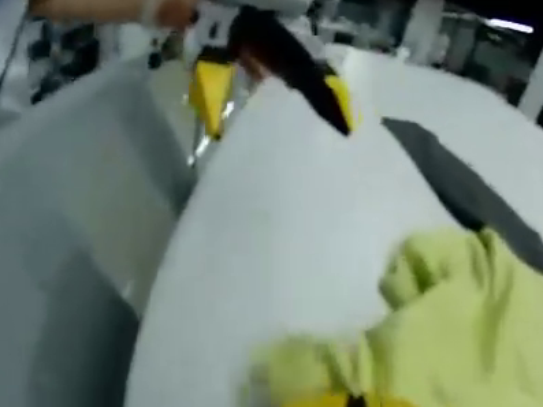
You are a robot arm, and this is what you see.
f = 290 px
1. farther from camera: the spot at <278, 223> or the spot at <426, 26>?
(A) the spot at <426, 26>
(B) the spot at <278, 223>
(A)
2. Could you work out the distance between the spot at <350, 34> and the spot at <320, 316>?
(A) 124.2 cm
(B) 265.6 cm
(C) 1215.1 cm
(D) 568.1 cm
(D)
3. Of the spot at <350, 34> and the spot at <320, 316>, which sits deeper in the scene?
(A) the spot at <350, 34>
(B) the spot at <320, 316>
(A)
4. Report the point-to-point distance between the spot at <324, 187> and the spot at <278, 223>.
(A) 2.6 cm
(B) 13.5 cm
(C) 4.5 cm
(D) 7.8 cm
(D)
